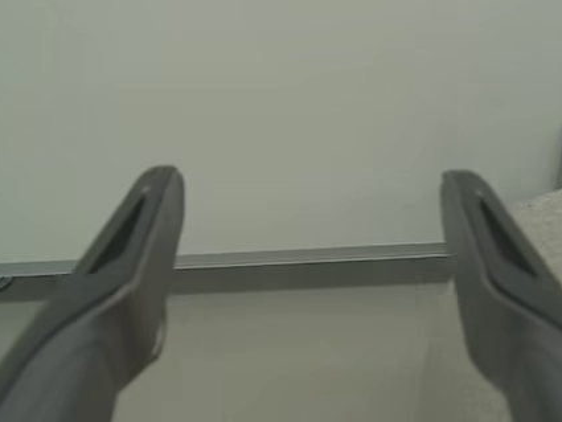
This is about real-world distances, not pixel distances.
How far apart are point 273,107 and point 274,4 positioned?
102 millimetres

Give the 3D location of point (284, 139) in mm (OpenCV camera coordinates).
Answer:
(5, -69, 626)

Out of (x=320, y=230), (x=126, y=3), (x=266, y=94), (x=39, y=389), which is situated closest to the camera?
(x=39, y=389)

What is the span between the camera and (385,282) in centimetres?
77.3

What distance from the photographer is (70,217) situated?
2.265 ft

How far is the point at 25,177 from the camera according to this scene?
65.7 cm

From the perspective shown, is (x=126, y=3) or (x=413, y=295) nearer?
(x=126, y=3)

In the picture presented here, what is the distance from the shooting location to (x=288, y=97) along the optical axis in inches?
23.54

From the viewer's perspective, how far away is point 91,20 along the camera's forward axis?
552 mm

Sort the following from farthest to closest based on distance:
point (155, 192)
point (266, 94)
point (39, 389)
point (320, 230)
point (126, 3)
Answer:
point (320, 230) → point (266, 94) → point (126, 3) → point (155, 192) → point (39, 389)

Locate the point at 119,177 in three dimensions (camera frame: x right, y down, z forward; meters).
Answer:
(-0.162, -0.034, 0.657)

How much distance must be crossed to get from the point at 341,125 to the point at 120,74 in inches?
8.33

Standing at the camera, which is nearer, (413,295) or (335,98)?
(335,98)

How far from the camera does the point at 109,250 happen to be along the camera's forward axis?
91mm

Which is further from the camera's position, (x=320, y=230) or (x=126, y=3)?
(x=320, y=230)

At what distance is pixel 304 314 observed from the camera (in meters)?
0.747

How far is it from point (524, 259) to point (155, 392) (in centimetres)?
63.6

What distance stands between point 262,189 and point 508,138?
0.248 m

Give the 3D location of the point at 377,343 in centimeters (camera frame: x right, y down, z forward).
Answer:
(10.3, 13.9, 70.6)

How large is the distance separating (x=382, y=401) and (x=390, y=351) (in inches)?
2.38

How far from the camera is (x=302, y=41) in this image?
563 mm

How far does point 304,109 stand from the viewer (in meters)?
0.605

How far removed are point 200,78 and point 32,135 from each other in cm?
17.9
